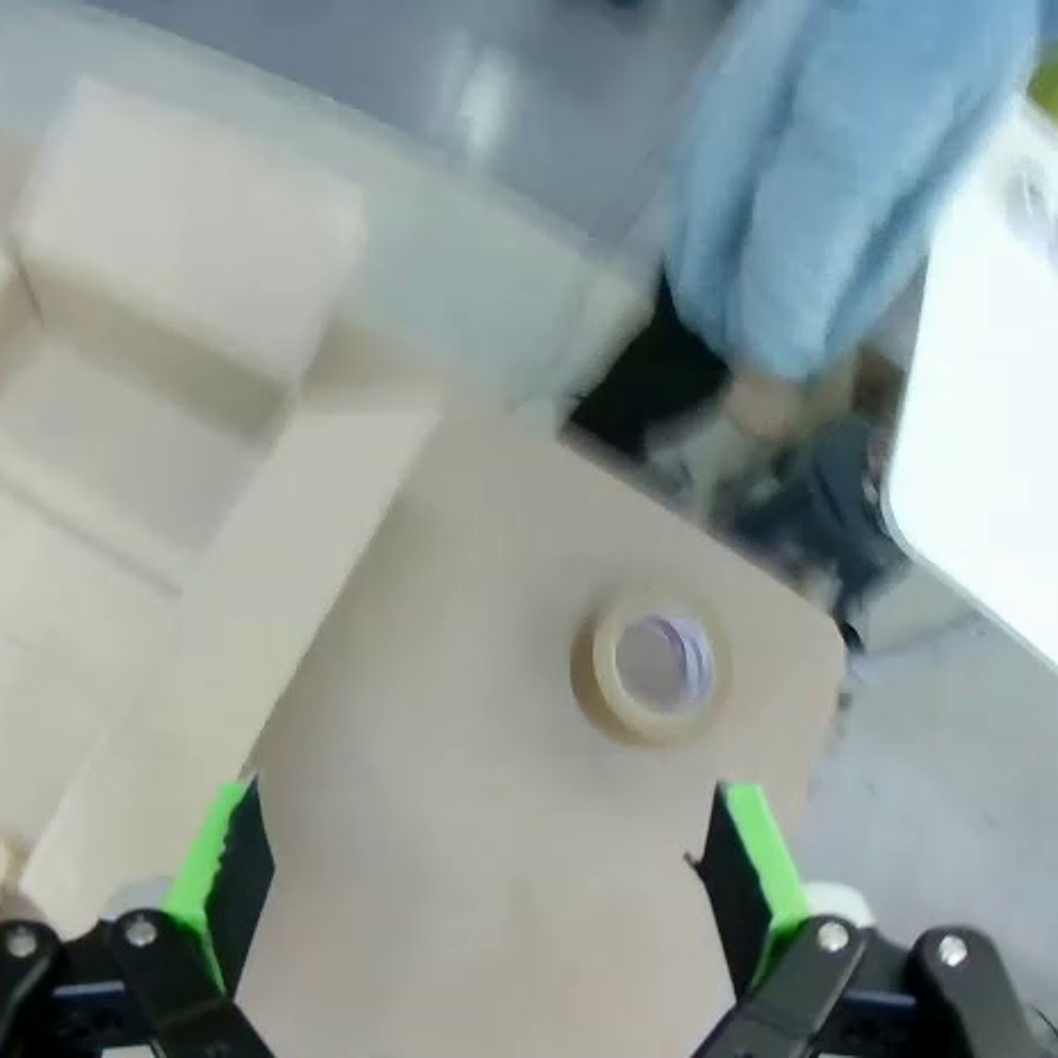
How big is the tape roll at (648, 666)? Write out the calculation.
True size ≈ 11.6 cm
Edges: (573, 668), (728, 668)
Size in pixels = 728 - 573 = 155 px
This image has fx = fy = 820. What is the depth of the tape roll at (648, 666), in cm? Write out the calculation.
Depth = focal length * true size / size in pixels = 820 * 11.6 / 155 = 61.4 cm
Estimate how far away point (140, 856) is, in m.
0.413
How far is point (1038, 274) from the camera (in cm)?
93.9
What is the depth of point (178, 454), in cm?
59.4
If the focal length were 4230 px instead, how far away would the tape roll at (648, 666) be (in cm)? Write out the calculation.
Depth = focal length * true size / size in pixels = 4230 * 11.6 / 155 = 316.6 cm
